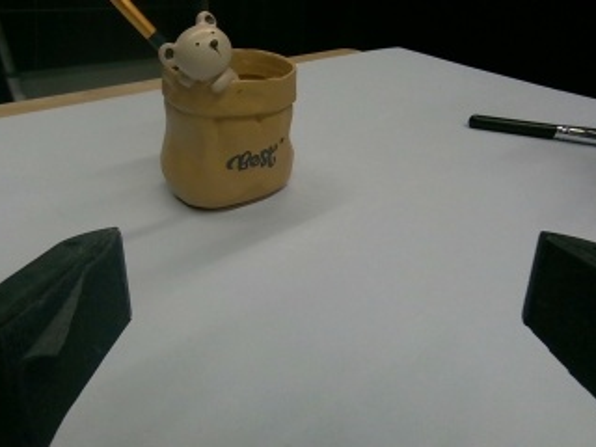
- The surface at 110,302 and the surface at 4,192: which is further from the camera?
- the surface at 4,192
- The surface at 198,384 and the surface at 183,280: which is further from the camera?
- the surface at 183,280
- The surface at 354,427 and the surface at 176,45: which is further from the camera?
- the surface at 176,45
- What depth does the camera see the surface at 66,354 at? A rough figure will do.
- 66 mm
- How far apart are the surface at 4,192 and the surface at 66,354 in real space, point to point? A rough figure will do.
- 236 mm
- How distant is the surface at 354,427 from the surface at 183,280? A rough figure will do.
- 103 mm
